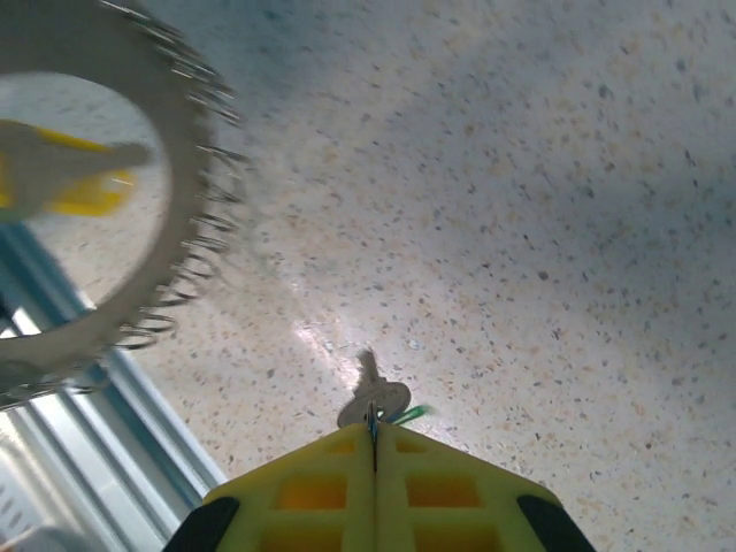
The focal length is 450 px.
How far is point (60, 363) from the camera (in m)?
0.149
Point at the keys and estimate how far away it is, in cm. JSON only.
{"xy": [374, 397], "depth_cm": 20.9}
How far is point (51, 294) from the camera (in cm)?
28.5
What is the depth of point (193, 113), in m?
0.157
